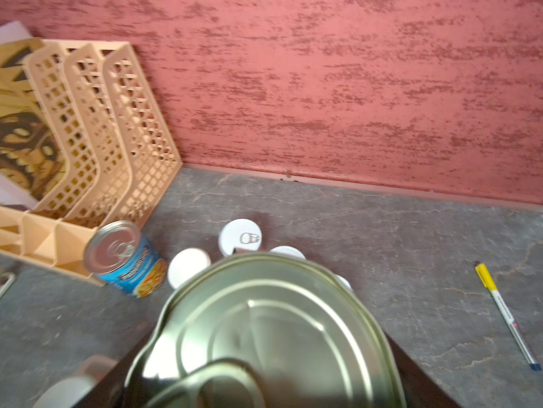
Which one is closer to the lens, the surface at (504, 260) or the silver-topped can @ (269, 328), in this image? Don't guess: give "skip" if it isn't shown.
the silver-topped can @ (269, 328)

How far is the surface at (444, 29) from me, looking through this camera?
32.5 cm

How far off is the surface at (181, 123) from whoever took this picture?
53.8 cm

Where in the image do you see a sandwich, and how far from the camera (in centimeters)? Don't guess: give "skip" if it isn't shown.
skip

